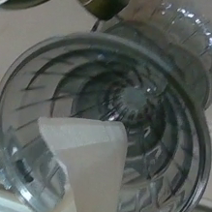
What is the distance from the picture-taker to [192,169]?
0.560 feet

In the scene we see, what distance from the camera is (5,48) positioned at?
36.7 centimetres

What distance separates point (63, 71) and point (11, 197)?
285 mm

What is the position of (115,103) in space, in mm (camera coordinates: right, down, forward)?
(6, -1, 237)

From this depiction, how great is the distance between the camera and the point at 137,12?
30.5 cm

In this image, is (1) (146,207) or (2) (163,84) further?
(1) (146,207)

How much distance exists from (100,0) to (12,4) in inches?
1.50

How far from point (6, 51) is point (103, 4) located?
0.721ft

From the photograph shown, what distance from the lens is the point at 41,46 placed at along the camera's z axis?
16.6 centimetres

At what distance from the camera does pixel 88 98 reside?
0.22m

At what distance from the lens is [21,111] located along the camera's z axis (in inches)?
7.54

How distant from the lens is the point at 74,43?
161 millimetres

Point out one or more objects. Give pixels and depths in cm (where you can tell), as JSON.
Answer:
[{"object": "smoky grey ribbed dripper", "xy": [168, 126]}, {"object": "folded white paper coffee filter", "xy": [88, 179], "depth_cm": 11.1}]

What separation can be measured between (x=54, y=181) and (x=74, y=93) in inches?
1.98

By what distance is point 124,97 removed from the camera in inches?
9.25

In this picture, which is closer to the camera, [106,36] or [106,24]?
[106,36]

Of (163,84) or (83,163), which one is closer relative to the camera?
(83,163)

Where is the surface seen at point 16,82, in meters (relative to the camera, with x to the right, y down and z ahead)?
(-0.042, -0.011, 0.179)
